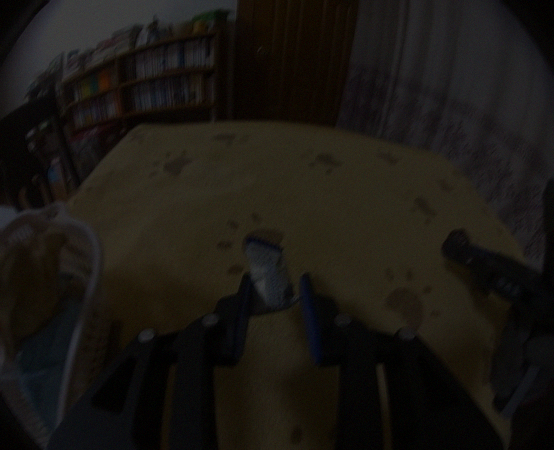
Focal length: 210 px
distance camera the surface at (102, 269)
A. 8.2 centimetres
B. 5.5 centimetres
A
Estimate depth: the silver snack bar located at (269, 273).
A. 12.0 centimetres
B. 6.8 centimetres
A
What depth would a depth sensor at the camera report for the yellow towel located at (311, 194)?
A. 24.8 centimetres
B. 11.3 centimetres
A
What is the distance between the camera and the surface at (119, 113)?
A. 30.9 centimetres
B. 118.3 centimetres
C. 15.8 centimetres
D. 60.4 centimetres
B
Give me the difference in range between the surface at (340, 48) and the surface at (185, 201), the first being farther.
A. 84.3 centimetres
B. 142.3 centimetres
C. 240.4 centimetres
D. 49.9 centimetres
A
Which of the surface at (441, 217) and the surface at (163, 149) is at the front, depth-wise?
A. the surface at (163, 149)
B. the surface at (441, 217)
B
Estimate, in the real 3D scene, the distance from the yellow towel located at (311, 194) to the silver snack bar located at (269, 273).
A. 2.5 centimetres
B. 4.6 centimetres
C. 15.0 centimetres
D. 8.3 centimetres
C
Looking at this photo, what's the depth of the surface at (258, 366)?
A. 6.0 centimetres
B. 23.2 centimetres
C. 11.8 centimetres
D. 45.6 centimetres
C
